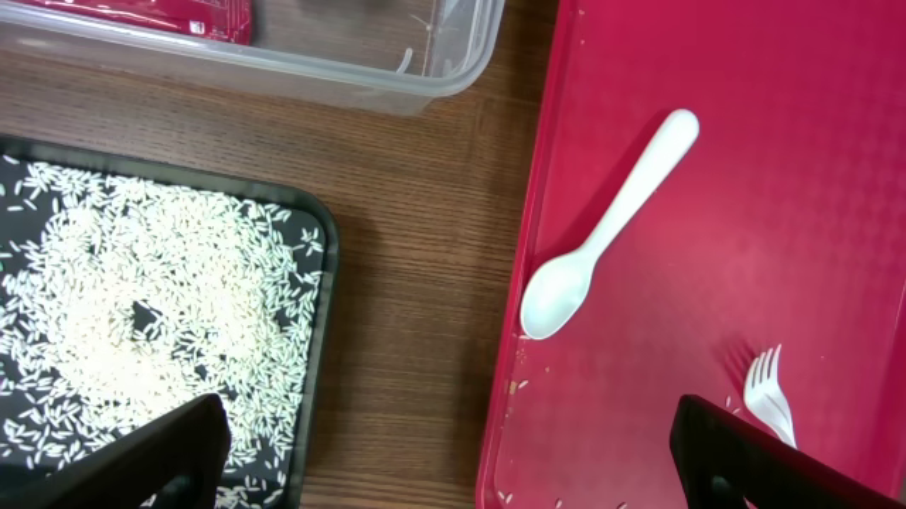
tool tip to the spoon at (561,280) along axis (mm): 157
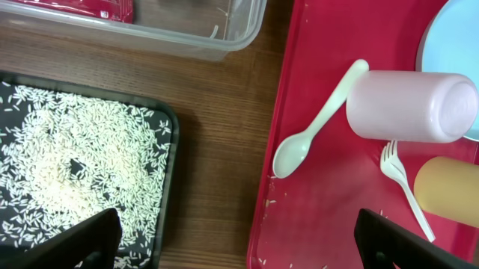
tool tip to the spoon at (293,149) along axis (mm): 157
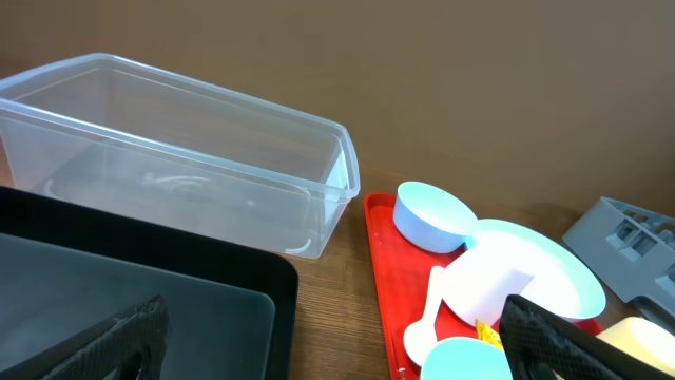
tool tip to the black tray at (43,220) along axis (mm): 163
